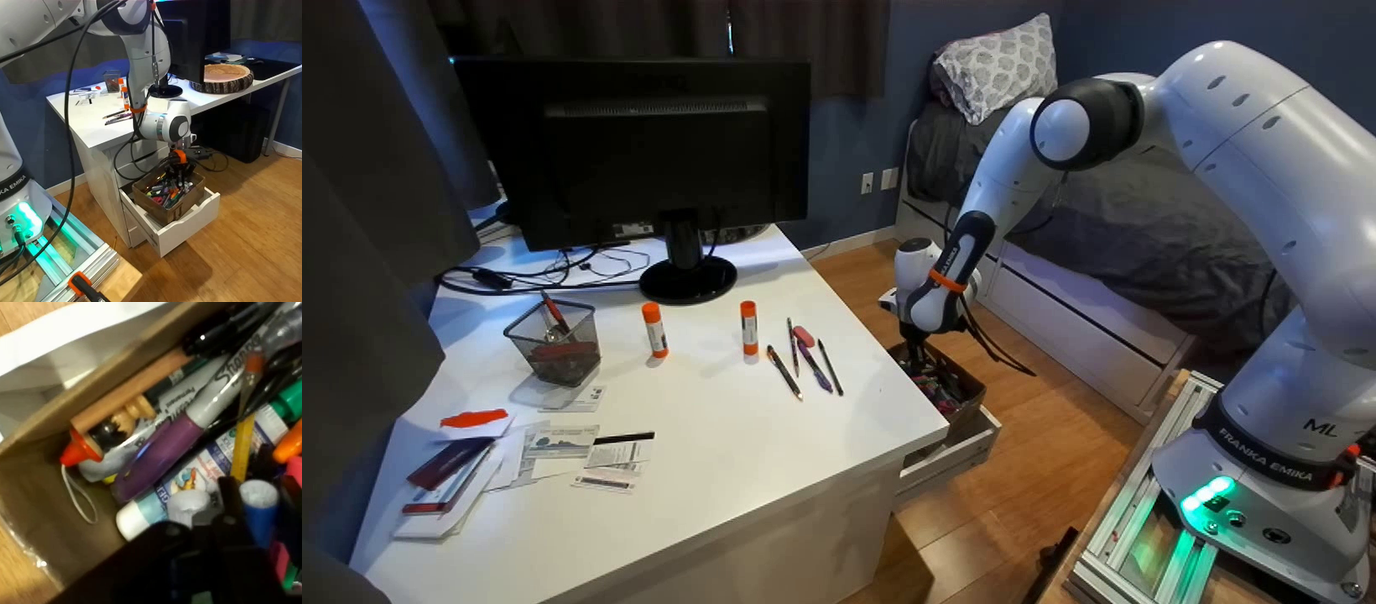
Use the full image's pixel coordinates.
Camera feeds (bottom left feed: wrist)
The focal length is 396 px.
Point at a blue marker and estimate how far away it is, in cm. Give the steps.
Location: (260, 521)
Endpoints: (255, 479), (270, 545)
Size in the image = sqrt((270 - 255)**2 + (545 - 479)**2) = 68 px
Real size ~ 2.7 cm
Depth = focal length * real size / size in the image = 396 * 2.7 / 68 = 15.7 cm
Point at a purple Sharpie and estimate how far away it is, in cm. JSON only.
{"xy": [161, 458], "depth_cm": 17.3}
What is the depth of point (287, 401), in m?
0.18
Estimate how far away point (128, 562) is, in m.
0.10
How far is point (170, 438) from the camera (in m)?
0.17
